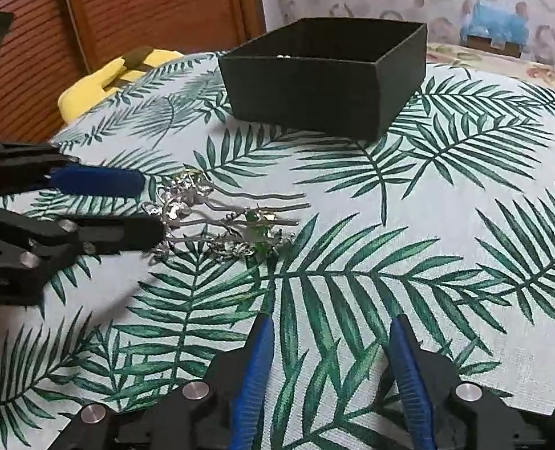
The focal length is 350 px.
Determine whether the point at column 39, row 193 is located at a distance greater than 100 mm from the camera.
Yes.
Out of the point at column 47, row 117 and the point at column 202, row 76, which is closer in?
The point at column 202, row 76 is nearer the lens.
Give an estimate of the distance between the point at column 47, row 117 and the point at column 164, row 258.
Around 900 mm.
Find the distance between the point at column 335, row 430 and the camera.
About 107 mm.
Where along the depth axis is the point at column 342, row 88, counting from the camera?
Depth: 206 mm.
